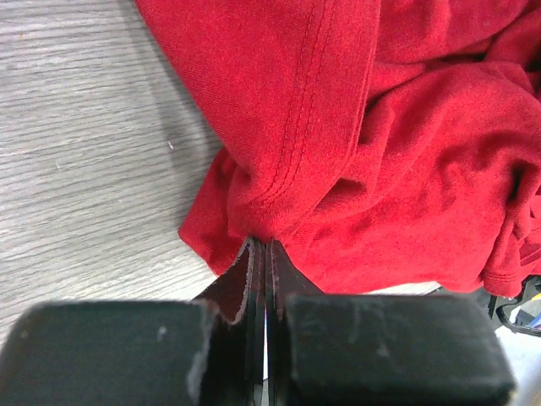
Identify the one closer to the camera: point column 460, row 126 or point column 176, row 152. point column 176, row 152
Find the difference in distance from the camera, point column 360, row 237 versus point column 318, row 178. In centimetres, please. 6.2
Find the depth of point column 391, row 76. In centimetres, please. 15.8
